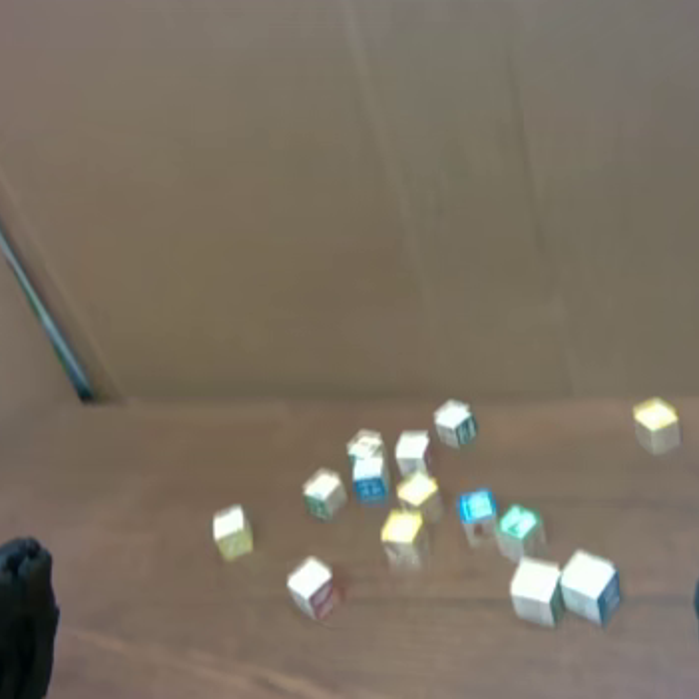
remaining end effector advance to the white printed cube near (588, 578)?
28.2cm
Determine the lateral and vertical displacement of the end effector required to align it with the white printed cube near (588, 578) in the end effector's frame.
right 14.1cm, then down 28.1cm
